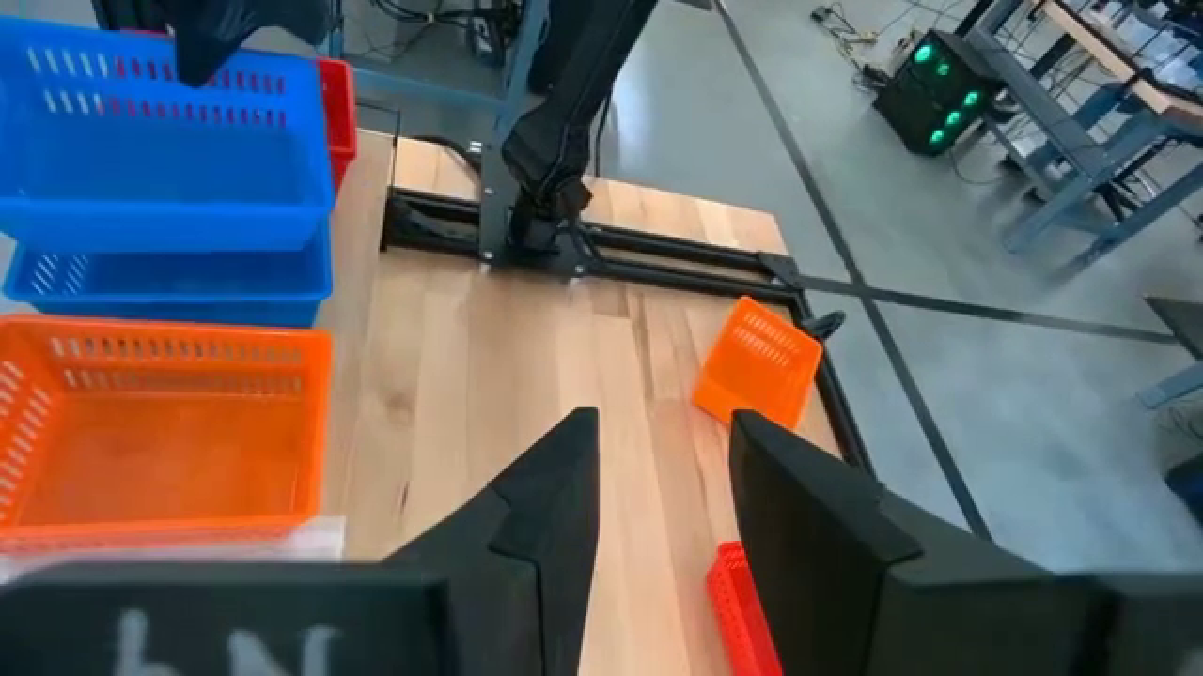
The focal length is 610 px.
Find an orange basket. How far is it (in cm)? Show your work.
Pixel: (164, 414)
Endpoints: (165, 323), (165, 543)
Size in pixels = 543 − 323 = 220 px
Real size ≈ 11.3 cm
Distance from the camera = focal length × real size ÷ size in pixels = 610 × 11.3 ÷ 220 = 31.3 cm
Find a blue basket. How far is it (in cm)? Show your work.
Pixel: (153, 166)
Endpoints: (167, 40), (167, 250)
Size in pixels = 250 − 40 = 210 px
Real size ≈ 11.2 cm
Distance from the camera = focal length × real size ÷ size in pixels = 610 × 11.2 ÷ 210 = 32.5 cm
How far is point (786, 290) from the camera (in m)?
0.807
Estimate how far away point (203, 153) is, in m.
0.346
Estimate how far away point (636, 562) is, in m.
0.539
